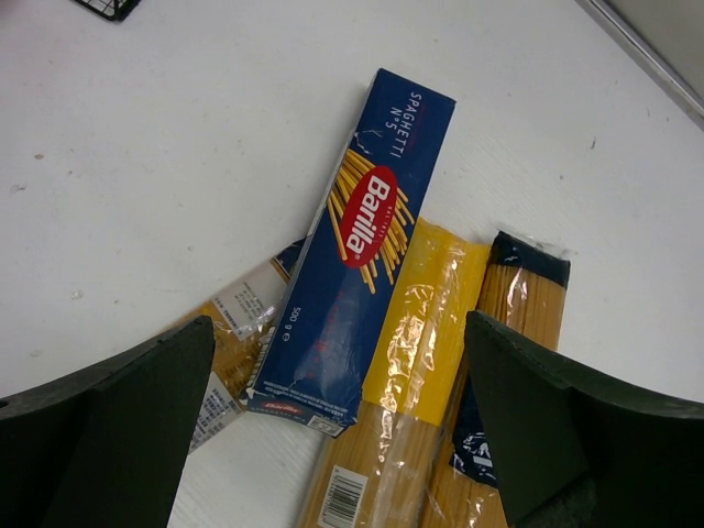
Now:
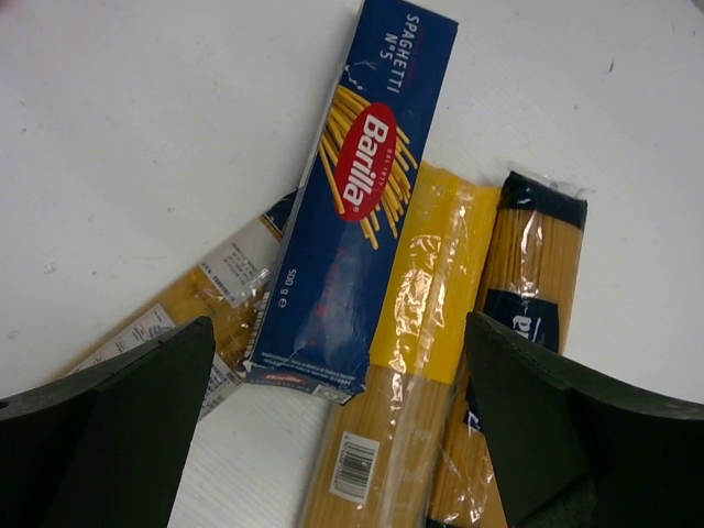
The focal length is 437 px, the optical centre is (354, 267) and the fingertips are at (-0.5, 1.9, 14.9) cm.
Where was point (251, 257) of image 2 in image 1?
[260, 296]
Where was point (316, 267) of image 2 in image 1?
[318, 307]
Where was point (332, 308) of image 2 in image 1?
[331, 344]
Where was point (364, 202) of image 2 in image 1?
[365, 251]
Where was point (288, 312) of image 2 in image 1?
[290, 346]
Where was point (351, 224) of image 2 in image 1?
[352, 270]
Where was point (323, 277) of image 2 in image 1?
[324, 316]
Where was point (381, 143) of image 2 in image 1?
[382, 200]
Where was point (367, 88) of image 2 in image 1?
[373, 153]
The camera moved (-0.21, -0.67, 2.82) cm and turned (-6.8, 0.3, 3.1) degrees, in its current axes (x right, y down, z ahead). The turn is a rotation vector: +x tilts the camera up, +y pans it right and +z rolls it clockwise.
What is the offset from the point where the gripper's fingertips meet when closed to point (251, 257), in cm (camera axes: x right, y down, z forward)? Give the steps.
Same point in image 1: (260, 296)
Lens distortion: small
Without the rotation = (260, 296) rotated by (6.8, -0.3, -3.1) degrees = (258, 249)
Disparity in y = 249 - 257 = -8 px, too small to triangulate
Depth ≈ 28.3 cm
Right of the camera = (x - centre x) · depth / focal length = (251 - 354) · 28.3 / 437 = -6.7 cm
Down from the camera = (y - centre y) · depth / focal length = (257 - 267) · 28.3 / 437 = -0.6 cm
Offset = (right, down, depth) - fingertips = (-6.7, -0.6, 28.3) - (-0.5, 1.9, 14.9) = (-6.2, -2.5, 13.4) cm
Between the fingers? no
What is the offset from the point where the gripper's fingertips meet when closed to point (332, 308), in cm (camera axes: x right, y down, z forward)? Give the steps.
Same point in image 1: (331, 344)
Lens distortion: small
Without the rotation = (331, 344) rotated by (6.8, -0.3, -3.1) degrees = (332, 293)
Disparity in y = 293 - 308 = -15 px
Pixels from centre = 293 - 267 = 26 px
Depth = (focal length · move down - pixels from centre · move ahead) / disparity = (437 · (-0.67) - 26 · 2.82) / (-15) = (-292.79 - 73.32) / (-15) = -366.11 / (-15) = 24.4 cm
Right of the camera = (x - centre x) · depth / focal length = (332 - 354) · 24.4 / 437 = -1.2 cm
Down from the camera = (y - centre y) · depth / focal length = (308 - 267) · 24.4 / 437 = 2.3 cm
Offset = (right, down, depth) - fingertips = (-1.2, 2.3, 24.4) - (-0.5, 1.9, 14.9) = (-0.7, 0.4, 9.5) cm
Between the fingers? no
